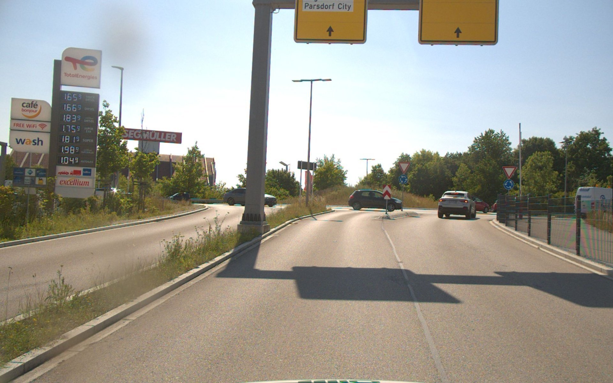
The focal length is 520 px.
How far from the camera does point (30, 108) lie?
61.8ft

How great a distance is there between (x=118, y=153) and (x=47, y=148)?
5.85 metres

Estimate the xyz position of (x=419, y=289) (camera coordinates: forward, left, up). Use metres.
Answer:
(7.90, -1.66, -1.48)

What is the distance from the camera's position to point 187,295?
739 cm

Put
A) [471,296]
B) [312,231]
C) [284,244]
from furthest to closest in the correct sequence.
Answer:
[312,231], [284,244], [471,296]

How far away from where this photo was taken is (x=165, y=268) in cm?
871

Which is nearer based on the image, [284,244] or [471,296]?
[471,296]

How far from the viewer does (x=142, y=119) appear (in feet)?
97.0

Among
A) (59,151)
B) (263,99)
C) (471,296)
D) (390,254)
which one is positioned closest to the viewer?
(471,296)

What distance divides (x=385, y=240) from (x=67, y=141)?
40.4 feet

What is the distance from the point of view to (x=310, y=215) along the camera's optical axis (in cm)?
2702

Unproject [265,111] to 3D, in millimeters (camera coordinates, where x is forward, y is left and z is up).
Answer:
(16664, 1481, 2354)

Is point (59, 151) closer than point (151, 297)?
No

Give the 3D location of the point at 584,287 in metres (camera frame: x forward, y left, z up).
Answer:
(8.27, -4.37, -1.52)

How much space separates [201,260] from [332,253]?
344 cm

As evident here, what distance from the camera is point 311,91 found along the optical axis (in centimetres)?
3300

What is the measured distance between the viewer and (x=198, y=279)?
879 cm

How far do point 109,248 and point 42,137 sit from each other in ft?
30.1

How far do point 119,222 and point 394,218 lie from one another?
14.2 m

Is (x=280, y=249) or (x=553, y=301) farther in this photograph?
(x=280, y=249)

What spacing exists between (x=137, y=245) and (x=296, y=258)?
4251mm

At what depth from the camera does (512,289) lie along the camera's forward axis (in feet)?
26.6

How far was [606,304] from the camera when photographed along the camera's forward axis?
6.99 metres
